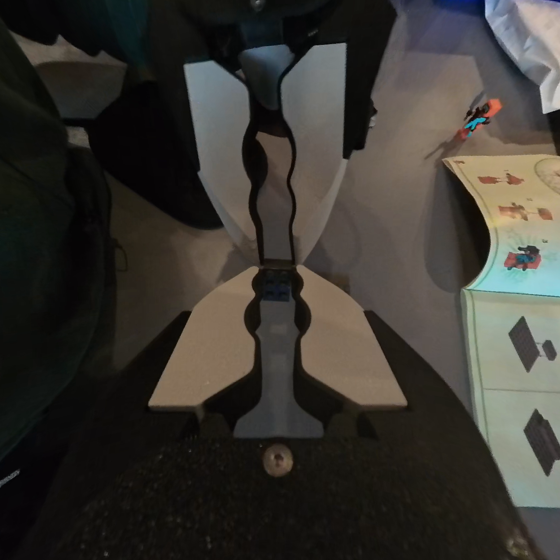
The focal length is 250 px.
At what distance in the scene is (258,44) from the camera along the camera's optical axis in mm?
111

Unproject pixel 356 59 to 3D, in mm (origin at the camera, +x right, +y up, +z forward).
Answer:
(30, 86, 100)

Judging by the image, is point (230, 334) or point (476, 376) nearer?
point (230, 334)

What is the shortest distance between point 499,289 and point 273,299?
0.265 meters

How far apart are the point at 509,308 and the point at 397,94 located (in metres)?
0.299

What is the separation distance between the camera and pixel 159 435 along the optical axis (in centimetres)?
5.6

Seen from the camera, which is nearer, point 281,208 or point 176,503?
point 176,503

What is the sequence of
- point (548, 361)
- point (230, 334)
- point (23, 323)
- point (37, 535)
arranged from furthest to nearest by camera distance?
point (548, 361), point (23, 323), point (230, 334), point (37, 535)

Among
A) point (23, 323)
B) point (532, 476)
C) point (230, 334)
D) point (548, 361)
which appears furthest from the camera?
point (548, 361)

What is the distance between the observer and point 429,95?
34.4 cm

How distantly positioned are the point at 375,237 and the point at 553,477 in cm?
28.0

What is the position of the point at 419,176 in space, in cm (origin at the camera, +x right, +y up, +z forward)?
(16.9, 12.6, 30.9)

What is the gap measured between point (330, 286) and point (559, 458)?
1.056ft

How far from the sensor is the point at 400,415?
0.200ft

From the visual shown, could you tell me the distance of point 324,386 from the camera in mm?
67

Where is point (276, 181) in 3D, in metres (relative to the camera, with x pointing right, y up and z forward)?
(-0.004, 0.113, 0.289)

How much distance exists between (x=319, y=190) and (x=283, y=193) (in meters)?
0.179

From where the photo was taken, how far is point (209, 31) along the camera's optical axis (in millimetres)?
105

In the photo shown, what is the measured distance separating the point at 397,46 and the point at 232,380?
0.496 meters

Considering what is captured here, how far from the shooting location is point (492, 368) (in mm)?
252

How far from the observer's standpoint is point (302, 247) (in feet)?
0.421

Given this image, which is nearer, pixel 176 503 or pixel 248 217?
pixel 176 503

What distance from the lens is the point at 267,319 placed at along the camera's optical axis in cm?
24.7
